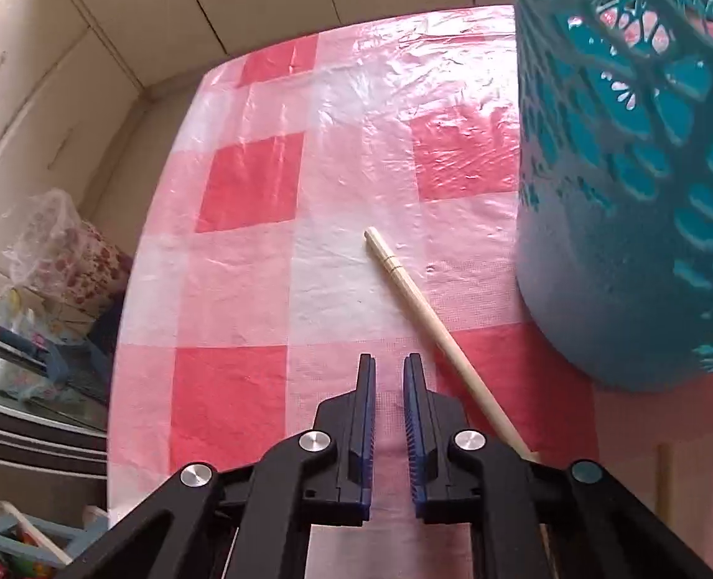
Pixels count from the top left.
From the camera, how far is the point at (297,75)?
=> I'd estimate 21.2 cm.
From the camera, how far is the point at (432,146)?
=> I'd estimate 16.6 cm.
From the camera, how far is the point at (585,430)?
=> I'd estimate 10.7 cm.
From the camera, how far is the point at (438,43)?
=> I'd estimate 19.6 cm.
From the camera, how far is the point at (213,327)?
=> I'd estimate 15.6 cm.
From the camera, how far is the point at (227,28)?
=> I'd estimate 87.2 cm.
